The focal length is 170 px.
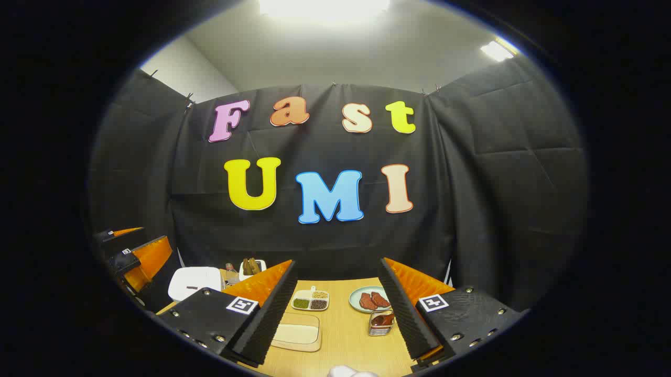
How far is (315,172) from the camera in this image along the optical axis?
87.8 cm

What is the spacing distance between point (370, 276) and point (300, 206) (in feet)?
2.008

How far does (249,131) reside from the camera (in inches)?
32.95

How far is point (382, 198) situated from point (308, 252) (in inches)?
20.73

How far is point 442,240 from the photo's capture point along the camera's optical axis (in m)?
0.826

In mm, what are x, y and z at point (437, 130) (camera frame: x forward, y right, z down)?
(963, 696, -489)

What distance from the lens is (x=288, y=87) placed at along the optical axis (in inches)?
35.67

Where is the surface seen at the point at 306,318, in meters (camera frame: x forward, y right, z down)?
(0.452, -0.114, 0.531)

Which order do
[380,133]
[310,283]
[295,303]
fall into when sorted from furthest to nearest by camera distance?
1. [380,133]
2. [310,283]
3. [295,303]

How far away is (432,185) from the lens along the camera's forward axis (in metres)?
0.927

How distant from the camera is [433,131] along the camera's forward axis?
970 millimetres

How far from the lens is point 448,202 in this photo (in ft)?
2.815

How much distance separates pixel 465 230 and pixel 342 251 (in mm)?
704

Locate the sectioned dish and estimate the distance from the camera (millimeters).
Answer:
[310,300], 566 millimeters

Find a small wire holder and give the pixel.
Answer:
(381,323)

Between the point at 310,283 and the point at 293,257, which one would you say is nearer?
the point at 310,283

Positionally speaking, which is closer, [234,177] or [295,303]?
[295,303]

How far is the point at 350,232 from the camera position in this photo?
88.3 centimetres

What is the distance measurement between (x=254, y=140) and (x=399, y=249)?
108.7cm
